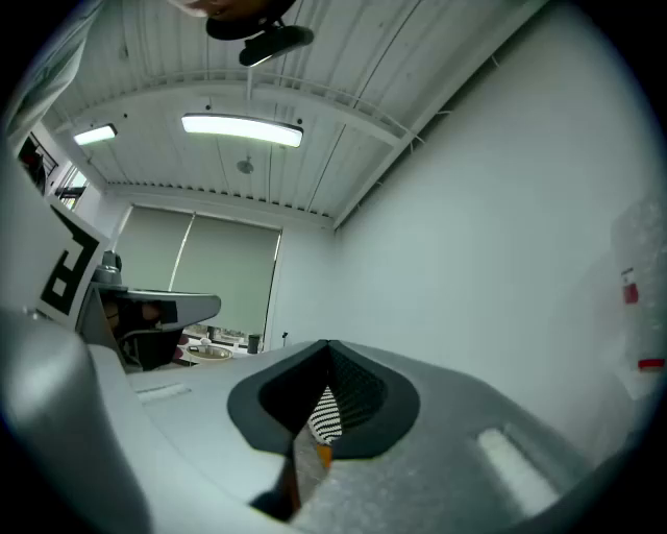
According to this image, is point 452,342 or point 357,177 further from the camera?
point 357,177

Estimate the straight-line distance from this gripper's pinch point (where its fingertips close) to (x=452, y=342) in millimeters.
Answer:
988

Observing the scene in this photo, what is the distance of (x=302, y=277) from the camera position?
2.318 metres

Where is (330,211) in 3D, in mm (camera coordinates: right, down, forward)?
(-27, -898, 2584)

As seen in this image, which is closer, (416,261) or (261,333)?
(416,261)

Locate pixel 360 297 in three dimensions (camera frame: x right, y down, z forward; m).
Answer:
(0.305, 0.372, 1.699)

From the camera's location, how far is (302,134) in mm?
1085

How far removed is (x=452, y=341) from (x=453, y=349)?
4.7cm

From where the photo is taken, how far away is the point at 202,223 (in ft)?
6.899

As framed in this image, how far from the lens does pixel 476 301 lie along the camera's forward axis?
2.130 feet

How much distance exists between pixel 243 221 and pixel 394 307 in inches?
95.96

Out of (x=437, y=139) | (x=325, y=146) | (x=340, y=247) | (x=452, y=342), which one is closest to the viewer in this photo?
(x=452, y=342)

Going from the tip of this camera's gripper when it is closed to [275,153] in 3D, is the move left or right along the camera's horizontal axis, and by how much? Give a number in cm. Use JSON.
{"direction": "left", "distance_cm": 65.4}

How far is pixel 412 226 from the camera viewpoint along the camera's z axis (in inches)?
48.32

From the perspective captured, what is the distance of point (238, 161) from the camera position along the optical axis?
1.619 m

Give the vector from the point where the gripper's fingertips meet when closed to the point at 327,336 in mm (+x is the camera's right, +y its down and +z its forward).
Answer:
(-61, 989, 2040)

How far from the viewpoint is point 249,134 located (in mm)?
1026

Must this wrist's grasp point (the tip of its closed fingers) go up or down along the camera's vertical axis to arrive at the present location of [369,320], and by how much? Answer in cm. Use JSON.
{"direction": "down", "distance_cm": 49.7}

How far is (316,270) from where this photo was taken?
242.9 centimetres

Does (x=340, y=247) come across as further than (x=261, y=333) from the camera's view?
Yes

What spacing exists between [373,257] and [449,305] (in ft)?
3.128

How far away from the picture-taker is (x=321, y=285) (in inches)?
93.67

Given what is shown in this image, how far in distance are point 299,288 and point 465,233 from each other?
202.9cm

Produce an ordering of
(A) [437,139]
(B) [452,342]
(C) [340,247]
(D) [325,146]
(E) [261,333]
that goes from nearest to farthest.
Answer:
(B) [452,342], (A) [437,139], (D) [325,146], (E) [261,333], (C) [340,247]

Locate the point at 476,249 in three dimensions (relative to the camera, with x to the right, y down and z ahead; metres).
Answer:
(0.810, -0.081, 0.698)

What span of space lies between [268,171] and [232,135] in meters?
0.807

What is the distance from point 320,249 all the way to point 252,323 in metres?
1.521
